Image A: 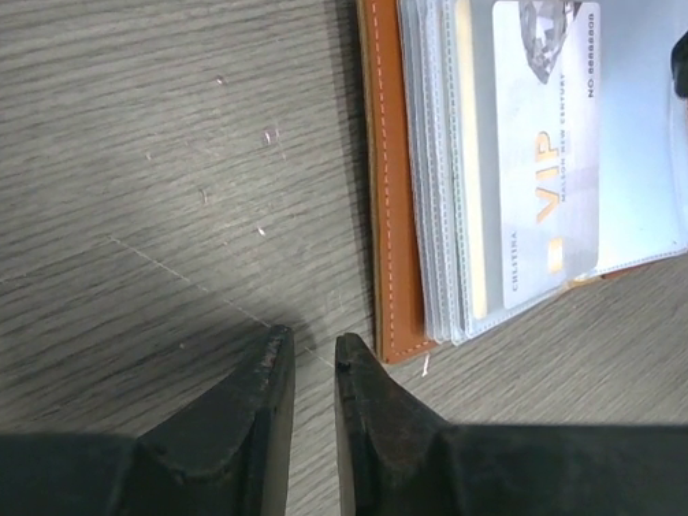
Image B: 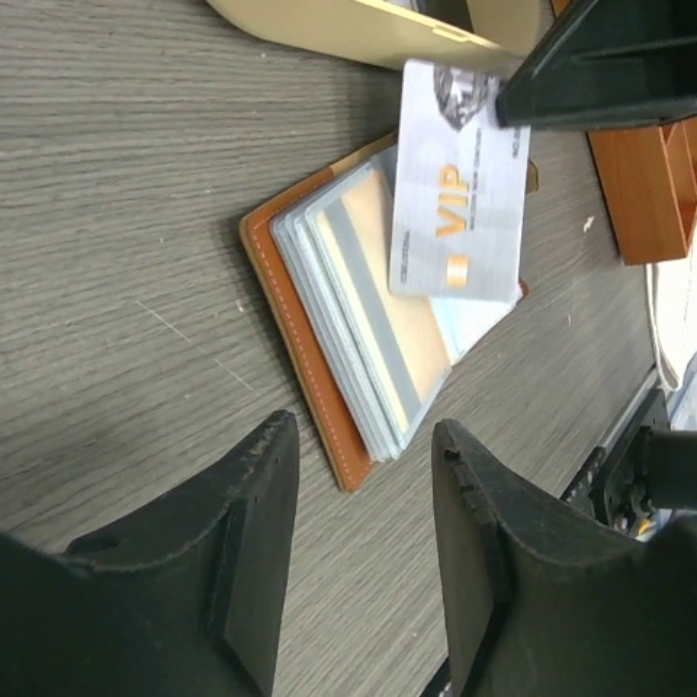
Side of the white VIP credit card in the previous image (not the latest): right.
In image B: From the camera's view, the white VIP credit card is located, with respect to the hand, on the right.
